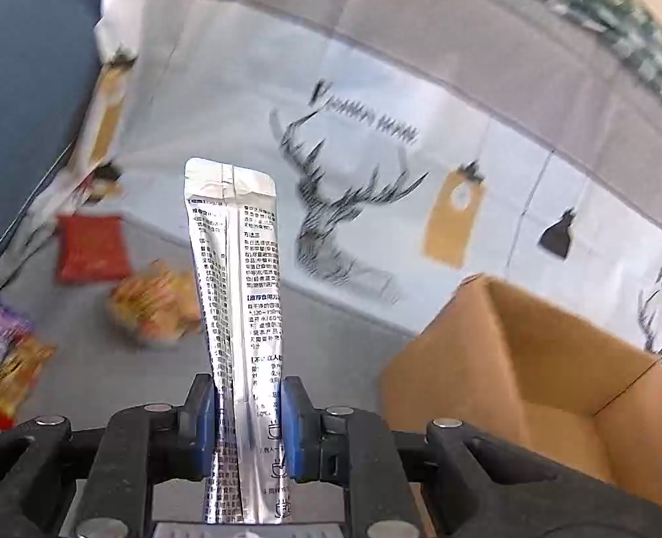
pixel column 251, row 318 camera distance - 0.157 metres
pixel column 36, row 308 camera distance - 0.299 metres
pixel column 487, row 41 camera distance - 0.529 metres
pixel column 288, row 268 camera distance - 0.472 metres
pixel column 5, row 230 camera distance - 0.291 metres
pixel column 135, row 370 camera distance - 0.306 metres
